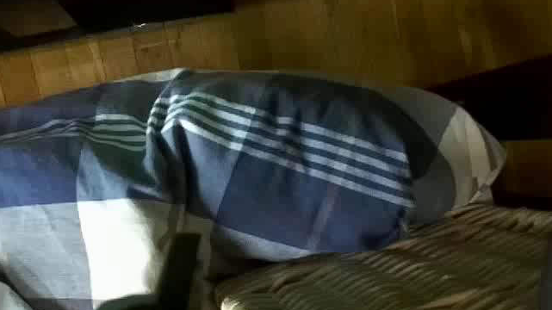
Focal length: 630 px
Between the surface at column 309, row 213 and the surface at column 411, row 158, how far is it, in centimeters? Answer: Around 8.9 cm
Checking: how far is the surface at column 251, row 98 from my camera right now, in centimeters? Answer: Around 49.6 cm
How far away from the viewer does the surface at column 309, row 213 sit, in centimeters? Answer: Around 48.7 cm
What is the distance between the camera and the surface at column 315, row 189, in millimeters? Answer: Around 483 mm
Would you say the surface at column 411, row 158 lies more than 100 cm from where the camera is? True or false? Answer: False
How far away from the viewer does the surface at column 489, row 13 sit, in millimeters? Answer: Around 1300 mm
